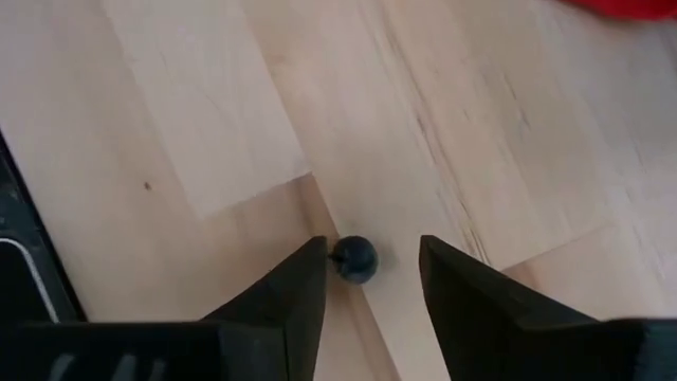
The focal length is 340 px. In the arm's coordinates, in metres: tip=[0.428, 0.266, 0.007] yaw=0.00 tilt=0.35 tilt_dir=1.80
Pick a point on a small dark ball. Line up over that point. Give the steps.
Small dark ball: pixel (354, 259)
Going straight down, the gripper lands at: (378, 248)
Error right in the image ≈ -0.007 m
Error up in the image ≈ -0.003 m
Image right, in the arm's axes = (cos(yaw), sin(yaw)) = (cos(0.00), sin(0.00)) = (1.000, 0.000)
Image up, in the arm's axes = (-sin(yaw), cos(yaw)) = (0.000, 1.000)
Move = error right × image right + error up × image up = -0.007 × (1.000, 0.000) + (-0.003) × (0.000, 1.000) = (-0.007, -0.003) m
New position = tip + move = (0.428, 0.266) + (-0.007, -0.003) = (0.421, 0.263) m
Distance to move = √((-0.007)² + (-0.003)²) = 0.008 m
Lined up before moving (within 0.02 m)? 0.008 < 0.02, so yes
